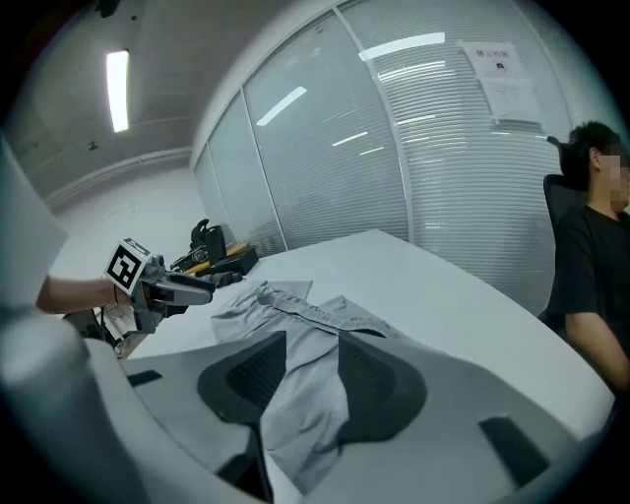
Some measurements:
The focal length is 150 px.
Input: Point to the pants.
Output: (295, 315)
